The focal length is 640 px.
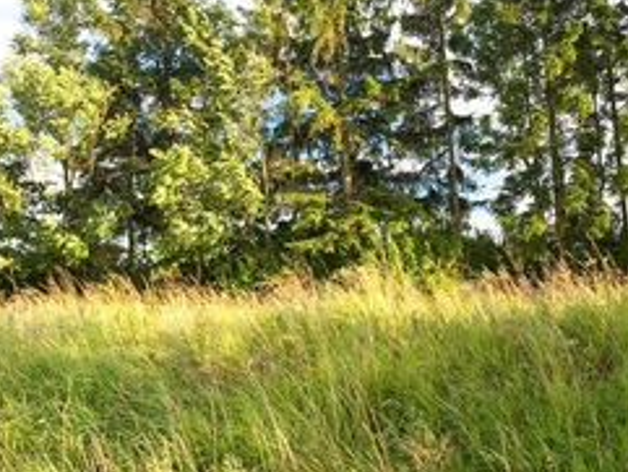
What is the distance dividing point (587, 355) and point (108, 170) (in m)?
22.1

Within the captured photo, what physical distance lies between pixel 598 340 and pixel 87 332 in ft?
16.2

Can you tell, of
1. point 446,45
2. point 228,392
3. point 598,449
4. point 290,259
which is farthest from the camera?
point 446,45

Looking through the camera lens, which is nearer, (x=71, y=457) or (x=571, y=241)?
(x=71, y=457)

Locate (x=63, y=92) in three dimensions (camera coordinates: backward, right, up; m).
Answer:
(-22.05, -8.28, 4.93)

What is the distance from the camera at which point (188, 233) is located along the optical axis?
19.9m

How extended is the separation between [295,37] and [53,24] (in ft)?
33.2

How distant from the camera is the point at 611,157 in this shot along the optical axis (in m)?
20.0

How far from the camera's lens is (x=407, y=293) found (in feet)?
22.8

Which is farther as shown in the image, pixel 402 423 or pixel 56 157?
pixel 56 157

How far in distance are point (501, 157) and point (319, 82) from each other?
6849 millimetres

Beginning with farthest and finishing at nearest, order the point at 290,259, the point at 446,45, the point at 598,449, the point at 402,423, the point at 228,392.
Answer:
the point at 446,45 → the point at 290,259 → the point at 228,392 → the point at 402,423 → the point at 598,449

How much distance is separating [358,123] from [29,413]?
18.1 metres

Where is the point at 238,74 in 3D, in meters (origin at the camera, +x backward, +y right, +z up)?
(-20.95, -2.38, 5.40)

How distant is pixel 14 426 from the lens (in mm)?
4762

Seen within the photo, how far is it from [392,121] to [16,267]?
13779 mm

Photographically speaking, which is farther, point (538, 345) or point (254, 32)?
point (254, 32)

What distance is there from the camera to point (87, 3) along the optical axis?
23.7 meters

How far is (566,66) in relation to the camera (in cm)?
1964

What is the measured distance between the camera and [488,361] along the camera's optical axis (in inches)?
189

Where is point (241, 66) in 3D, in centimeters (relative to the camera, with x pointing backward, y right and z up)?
(-2132, -235, 577)

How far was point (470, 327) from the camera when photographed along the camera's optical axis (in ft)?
17.3

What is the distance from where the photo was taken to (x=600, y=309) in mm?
5320
